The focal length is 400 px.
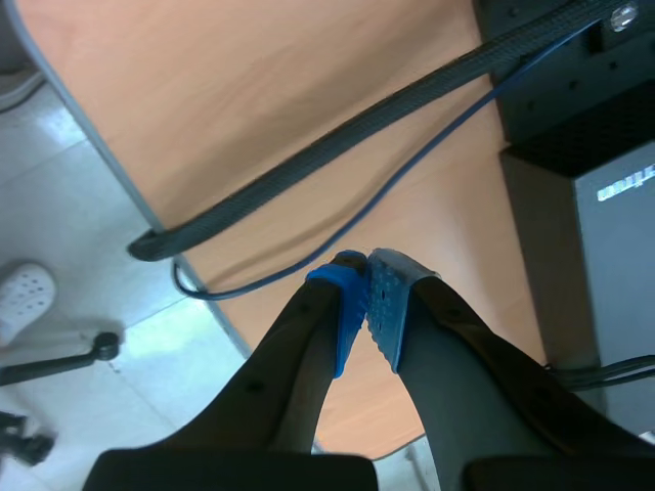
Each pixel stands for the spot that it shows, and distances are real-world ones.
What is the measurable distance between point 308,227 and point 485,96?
5.74 inches

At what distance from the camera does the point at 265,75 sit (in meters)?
0.240

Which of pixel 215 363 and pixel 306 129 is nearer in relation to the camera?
pixel 306 129

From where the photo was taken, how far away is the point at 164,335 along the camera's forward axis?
43.90 inches

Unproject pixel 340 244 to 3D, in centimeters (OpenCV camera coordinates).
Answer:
(0.7, -0.6, 29.3)

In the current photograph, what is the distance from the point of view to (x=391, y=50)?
9.68 inches

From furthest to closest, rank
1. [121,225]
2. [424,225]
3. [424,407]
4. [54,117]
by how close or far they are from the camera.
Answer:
[121,225] > [54,117] > [424,225] > [424,407]

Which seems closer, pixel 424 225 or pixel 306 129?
pixel 306 129

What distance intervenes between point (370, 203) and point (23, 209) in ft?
3.212

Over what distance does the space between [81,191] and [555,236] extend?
3.258ft

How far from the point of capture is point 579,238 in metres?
0.236

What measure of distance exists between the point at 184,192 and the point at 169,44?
0.282ft

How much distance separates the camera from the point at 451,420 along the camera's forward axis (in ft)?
0.280

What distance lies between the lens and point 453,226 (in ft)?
0.999

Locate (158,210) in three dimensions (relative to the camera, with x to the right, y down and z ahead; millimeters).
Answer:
(-112, -28, 260)

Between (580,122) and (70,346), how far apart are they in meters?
1.240

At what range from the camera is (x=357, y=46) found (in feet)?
0.794

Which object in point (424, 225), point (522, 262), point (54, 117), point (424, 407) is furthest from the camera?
point (54, 117)

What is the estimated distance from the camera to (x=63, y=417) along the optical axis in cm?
116.7

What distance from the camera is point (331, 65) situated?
244 mm

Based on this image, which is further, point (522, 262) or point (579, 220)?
point (522, 262)

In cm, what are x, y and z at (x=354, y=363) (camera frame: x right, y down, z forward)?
(2.0, 9.3, 34.1)

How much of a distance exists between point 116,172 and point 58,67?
0.062 metres
